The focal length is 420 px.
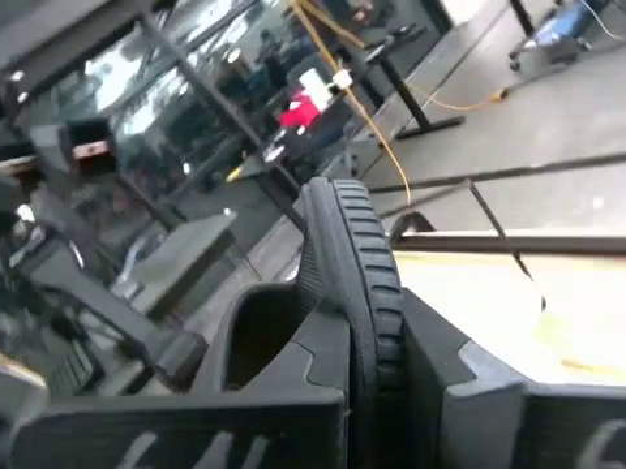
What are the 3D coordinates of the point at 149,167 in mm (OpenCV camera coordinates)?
(-1448, -598, 3809)

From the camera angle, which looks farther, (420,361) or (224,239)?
(224,239)

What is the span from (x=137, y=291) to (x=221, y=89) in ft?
10.722

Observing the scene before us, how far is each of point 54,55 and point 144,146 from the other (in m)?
0.913

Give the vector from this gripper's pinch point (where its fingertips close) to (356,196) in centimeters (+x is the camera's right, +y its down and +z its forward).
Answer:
(-0.3, -2.9, 0.7)

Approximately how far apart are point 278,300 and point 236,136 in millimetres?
4140

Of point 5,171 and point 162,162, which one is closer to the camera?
point 5,171

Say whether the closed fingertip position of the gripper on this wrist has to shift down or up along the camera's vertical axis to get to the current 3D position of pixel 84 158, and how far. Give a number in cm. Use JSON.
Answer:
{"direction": "up", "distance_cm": 8.8}

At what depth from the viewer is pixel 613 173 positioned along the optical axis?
70.56 inches

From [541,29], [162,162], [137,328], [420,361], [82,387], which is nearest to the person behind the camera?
[420,361]

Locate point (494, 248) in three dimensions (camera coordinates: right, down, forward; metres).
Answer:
(0.254, 0.019, 0.577)

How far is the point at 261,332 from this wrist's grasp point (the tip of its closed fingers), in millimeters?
78

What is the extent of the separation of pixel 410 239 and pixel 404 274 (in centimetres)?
7.7

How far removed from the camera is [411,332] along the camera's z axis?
0.080 metres

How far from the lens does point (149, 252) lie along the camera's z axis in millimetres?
1524

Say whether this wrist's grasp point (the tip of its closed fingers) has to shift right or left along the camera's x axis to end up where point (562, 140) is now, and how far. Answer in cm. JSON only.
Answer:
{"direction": "right", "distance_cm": 133.4}

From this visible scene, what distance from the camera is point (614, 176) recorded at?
1.774 m

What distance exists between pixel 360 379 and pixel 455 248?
23.25 inches

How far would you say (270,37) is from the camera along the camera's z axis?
423.6cm

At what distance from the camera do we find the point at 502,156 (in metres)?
2.475

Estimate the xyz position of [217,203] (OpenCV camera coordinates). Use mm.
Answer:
(-904, -292, 4057)

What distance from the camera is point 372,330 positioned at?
0.086 metres

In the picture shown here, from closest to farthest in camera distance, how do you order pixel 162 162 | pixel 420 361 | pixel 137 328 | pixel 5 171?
pixel 420 361 → pixel 5 171 → pixel 137 328 → pixel 162 162

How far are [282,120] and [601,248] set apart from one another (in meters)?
2.406

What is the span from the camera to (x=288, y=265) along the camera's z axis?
3.343m

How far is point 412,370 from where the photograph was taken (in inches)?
3.09

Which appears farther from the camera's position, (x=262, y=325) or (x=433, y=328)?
(x=262, y=325)
